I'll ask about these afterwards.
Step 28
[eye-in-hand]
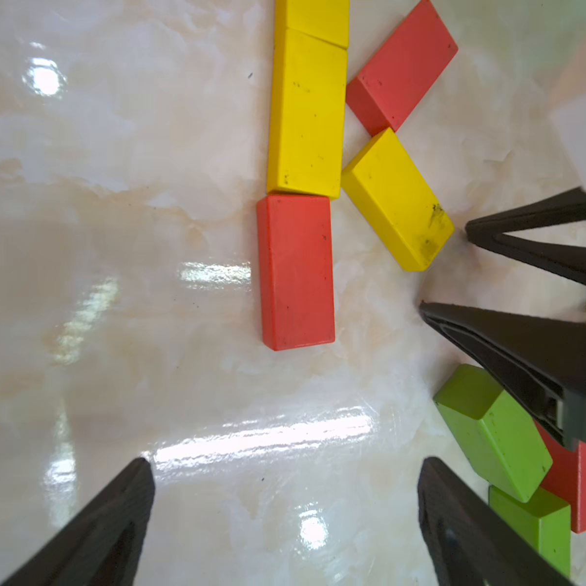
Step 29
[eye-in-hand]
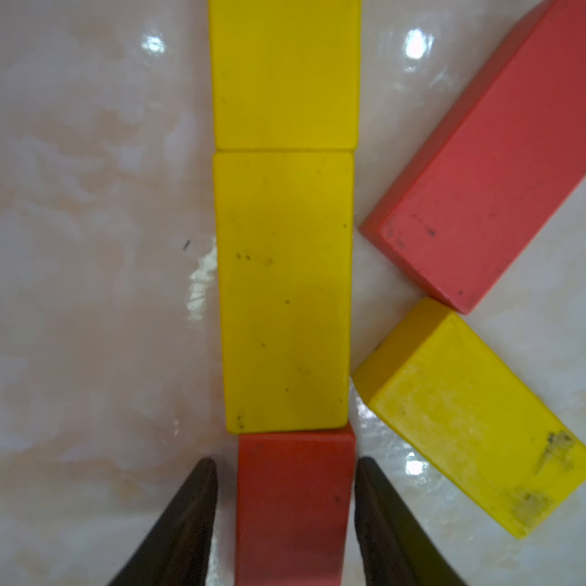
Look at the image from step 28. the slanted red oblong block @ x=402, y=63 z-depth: 6.0 inches.
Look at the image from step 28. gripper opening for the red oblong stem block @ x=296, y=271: 1.2 inches.
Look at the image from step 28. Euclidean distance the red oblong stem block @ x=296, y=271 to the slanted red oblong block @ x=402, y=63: 4.2 inches.
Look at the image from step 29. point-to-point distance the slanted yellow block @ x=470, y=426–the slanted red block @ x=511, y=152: 2.5 inches.
